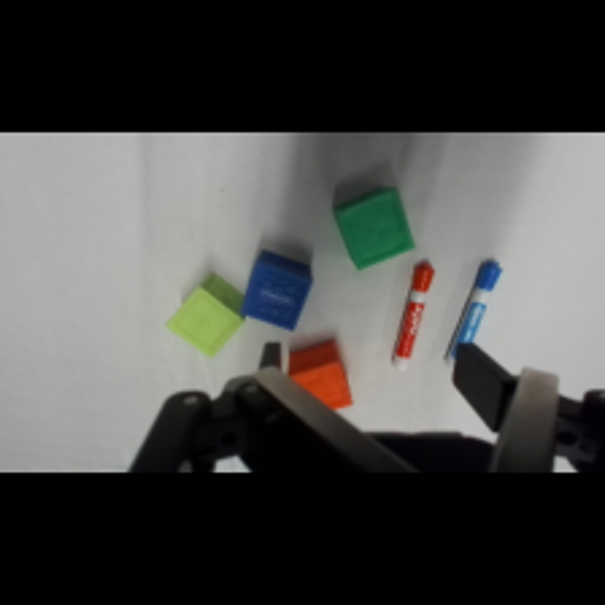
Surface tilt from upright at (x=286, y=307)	86 degrees
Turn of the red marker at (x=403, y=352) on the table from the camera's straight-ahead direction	9 degrees
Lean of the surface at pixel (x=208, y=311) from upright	89 degrees
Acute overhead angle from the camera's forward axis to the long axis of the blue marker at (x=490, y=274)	17 degrees
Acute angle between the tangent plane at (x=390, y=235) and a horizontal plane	1 degree
